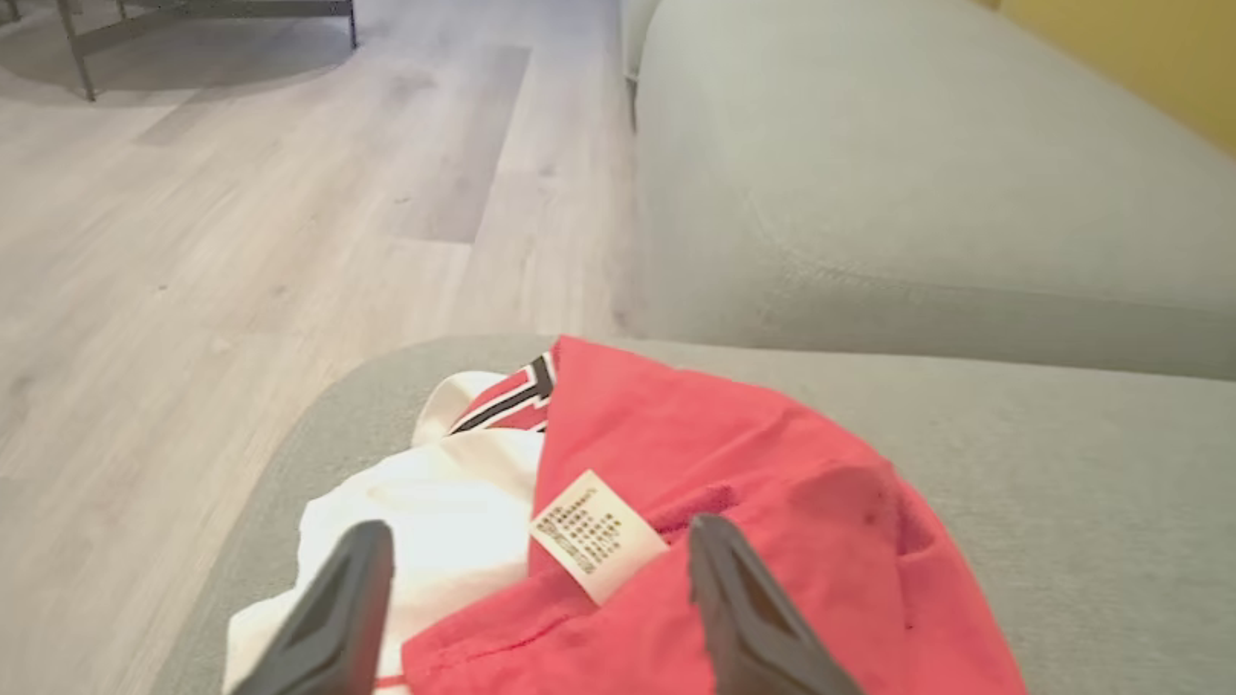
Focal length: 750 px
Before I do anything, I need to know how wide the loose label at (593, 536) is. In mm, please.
30

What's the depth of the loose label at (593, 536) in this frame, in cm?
20.6

